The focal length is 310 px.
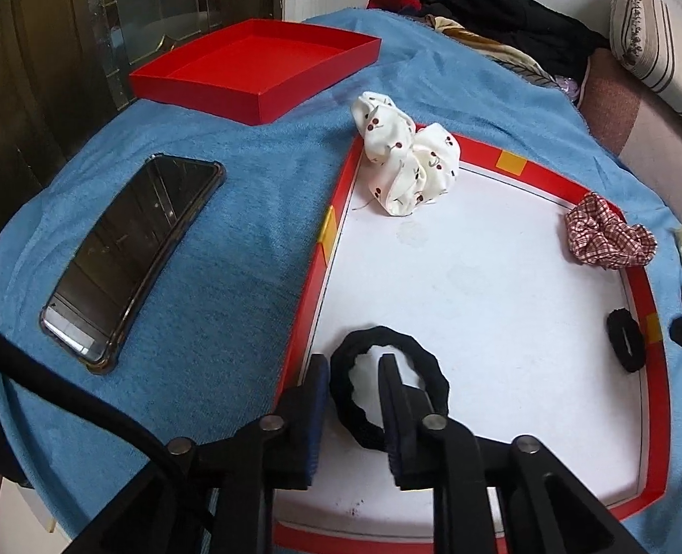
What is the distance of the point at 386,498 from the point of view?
0.349 feet

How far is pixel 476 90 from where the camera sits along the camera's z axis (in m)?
0.326

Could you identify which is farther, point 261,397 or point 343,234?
point 343,234

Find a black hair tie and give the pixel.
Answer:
(436,375)

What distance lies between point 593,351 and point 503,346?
81 mm

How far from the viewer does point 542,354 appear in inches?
5.75

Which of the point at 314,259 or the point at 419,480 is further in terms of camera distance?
the point at 314,259

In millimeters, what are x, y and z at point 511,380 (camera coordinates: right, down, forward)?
(90, 54, 137)

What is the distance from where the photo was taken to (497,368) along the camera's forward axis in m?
0.141

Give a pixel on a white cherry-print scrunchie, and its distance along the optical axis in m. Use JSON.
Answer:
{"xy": [406, 161], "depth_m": 0.158}

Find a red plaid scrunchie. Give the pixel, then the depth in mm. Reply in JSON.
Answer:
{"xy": [606, 238], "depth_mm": 172}

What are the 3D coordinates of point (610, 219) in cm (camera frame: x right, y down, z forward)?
(21.6, -4.9, 17.1)

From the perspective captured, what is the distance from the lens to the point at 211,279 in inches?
6.26

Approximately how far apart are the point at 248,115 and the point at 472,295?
223 millimetres

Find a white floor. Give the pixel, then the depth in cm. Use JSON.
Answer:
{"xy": [481, 275], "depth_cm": 17.0}

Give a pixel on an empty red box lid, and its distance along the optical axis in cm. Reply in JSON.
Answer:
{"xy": [257, 68], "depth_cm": 29.8}

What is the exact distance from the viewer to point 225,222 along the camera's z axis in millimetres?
180

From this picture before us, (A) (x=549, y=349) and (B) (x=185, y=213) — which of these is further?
(B) (x=185, y=213)

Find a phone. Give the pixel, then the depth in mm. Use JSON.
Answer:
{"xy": [133, 255], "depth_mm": 153}

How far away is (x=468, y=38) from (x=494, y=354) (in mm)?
550

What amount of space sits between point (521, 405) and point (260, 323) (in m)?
0.144

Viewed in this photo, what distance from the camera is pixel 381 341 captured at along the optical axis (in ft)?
0.470

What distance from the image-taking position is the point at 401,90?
30.5 cm
